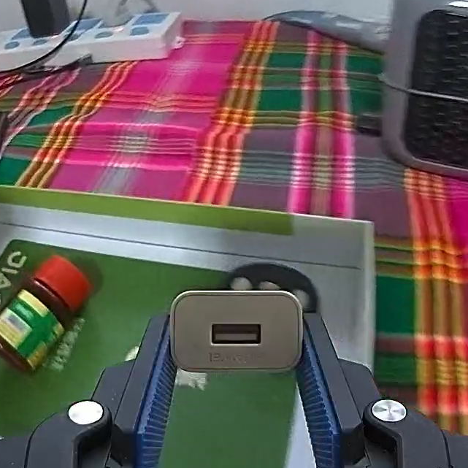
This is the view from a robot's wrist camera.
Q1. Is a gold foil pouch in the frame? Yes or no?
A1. No

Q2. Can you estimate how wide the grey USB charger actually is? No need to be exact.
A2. 0.02 m

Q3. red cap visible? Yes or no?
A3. Yes

